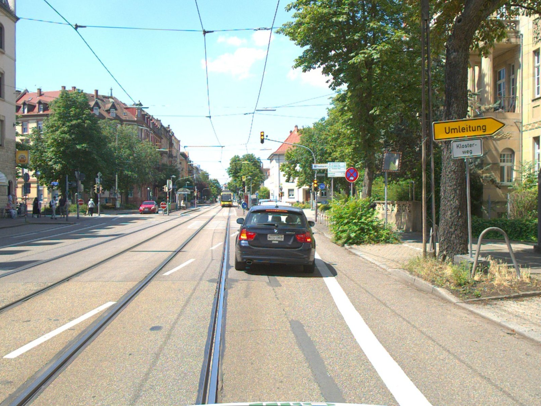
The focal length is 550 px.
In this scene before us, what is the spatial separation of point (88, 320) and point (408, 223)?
22078 mm

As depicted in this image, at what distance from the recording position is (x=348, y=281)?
11.1 m

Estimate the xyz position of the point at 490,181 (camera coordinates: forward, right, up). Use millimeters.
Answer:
(26592, 10651, 1008)

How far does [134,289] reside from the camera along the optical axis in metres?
9.59

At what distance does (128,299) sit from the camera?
8316mm

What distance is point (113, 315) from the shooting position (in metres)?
7.24

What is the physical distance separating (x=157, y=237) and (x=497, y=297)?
16.9 meters

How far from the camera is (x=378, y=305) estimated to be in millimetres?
8575

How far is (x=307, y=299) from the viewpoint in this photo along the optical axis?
8.78 metres

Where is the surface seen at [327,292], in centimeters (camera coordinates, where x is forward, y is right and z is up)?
(946, 98, -147)

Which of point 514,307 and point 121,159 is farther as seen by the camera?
point 121,159

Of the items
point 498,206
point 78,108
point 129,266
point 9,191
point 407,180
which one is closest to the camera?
point 129,266

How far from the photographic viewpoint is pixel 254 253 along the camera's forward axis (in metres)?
11.3

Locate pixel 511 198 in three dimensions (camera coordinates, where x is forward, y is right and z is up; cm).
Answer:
(2482, 1090, 19)

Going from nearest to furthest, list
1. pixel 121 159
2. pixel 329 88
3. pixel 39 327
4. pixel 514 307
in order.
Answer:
pixel 39 327, pixel 514 307, pixel 329 88, pixel 121 159

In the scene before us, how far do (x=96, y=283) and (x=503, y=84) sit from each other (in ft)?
87.8

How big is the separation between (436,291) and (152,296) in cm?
516

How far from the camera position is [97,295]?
8.91 m

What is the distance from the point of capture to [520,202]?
25026 mm

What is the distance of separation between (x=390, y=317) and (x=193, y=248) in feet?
35.9

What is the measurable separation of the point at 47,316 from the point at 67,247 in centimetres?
1225

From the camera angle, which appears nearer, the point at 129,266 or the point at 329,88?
the point at 129,266

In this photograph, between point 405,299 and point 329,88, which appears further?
point 329,88
